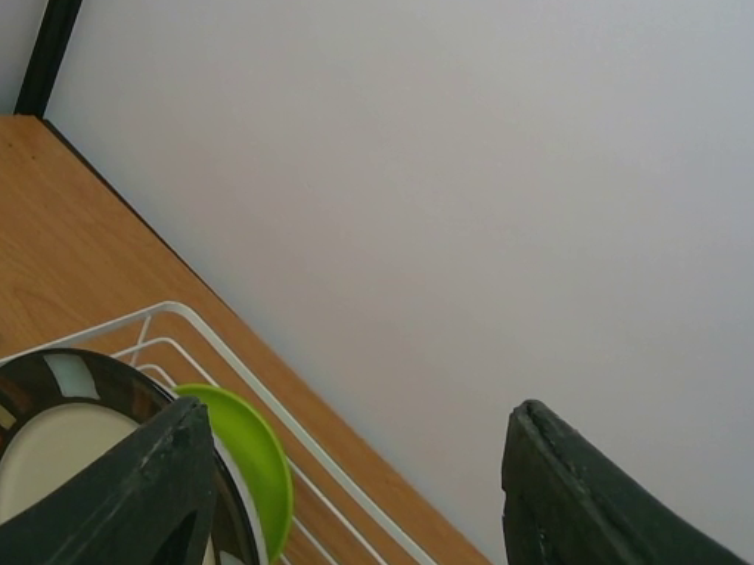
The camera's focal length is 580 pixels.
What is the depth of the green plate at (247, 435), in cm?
40.2
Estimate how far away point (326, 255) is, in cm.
66.5
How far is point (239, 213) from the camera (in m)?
0.718
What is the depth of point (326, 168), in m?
0.649
